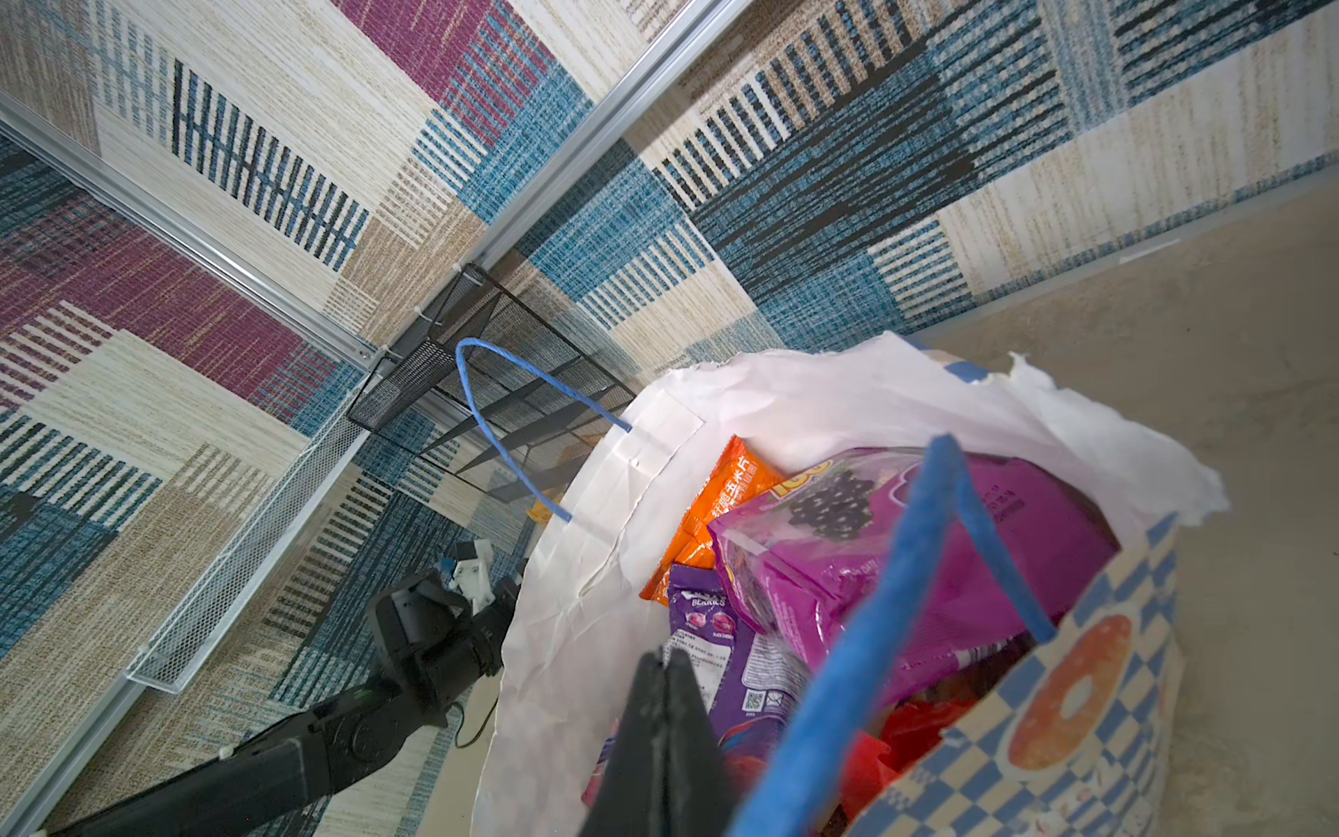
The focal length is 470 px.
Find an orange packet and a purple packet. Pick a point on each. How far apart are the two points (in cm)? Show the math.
Orange packet: at (741, 478), depth ≈ 34.5 cm
Purple packet: at (802, 545), depth ≈ 23.8 cm
Gap across the image ≈ 2.2 cm
Depth gap = 34.5 - 23.8 = 10.7 cm
Straight-line distance = √(gap across the image² + depth gap²) = √(2.2² + 10.7²) = 10.9 cm
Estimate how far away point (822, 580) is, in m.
0.211
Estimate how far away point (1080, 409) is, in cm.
13.5
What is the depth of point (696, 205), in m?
0.529
